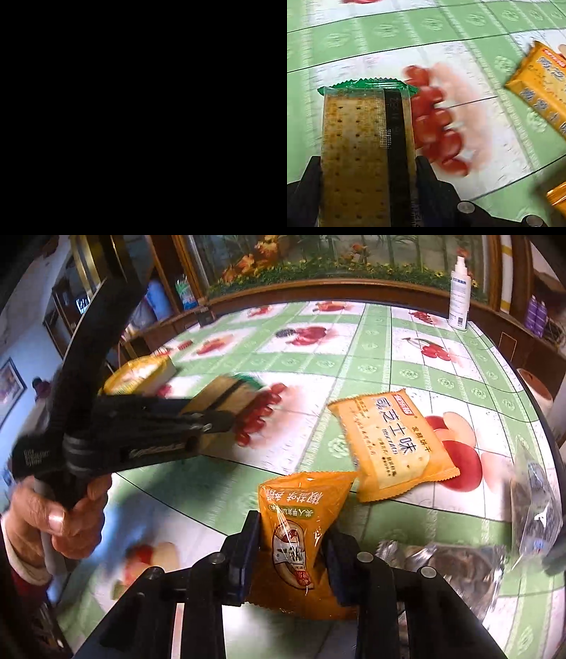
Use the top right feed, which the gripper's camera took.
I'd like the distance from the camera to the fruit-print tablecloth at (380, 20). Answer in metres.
0.223 metres
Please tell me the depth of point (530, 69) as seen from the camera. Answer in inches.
7.4 inches
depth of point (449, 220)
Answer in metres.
0.078 metres
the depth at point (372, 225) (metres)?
0.092 metres
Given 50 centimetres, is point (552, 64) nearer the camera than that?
Yep
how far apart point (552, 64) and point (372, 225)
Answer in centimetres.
19.7 centimetres
